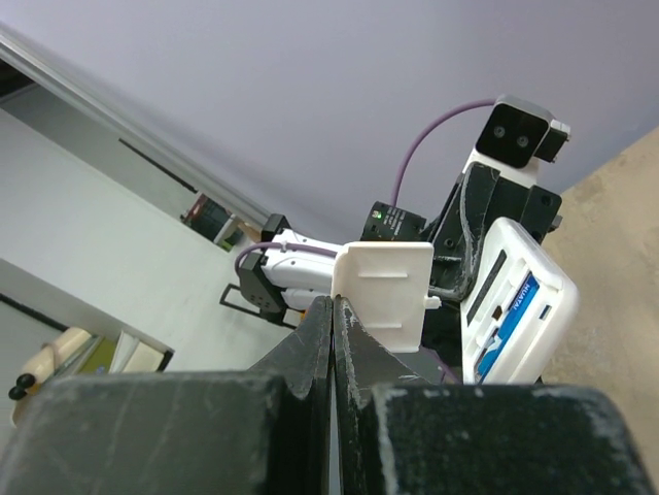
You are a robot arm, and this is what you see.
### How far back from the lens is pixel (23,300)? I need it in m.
2.259 m or so.

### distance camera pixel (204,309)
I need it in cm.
The depth is 257.6 cm.

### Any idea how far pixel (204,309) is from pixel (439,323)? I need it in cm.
It comes to 236.4 cm.

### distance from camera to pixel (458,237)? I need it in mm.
About 278 mm.

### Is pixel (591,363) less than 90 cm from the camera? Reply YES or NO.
YES

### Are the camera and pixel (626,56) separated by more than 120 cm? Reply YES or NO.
NO

